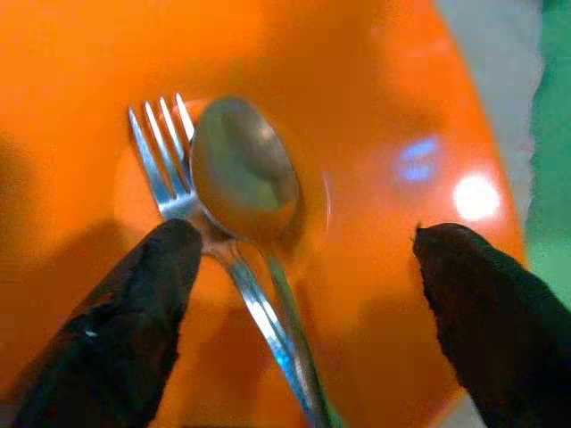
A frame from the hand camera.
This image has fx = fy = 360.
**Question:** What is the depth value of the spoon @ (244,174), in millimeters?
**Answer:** 134 mm

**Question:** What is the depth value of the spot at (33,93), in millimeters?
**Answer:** 106 mm

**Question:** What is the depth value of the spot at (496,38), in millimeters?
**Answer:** 226 mm

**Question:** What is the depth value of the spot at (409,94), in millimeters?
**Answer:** 152 mm

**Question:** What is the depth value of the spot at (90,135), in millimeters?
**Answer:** 115 mm

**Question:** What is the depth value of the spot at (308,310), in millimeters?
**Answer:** 135 mm

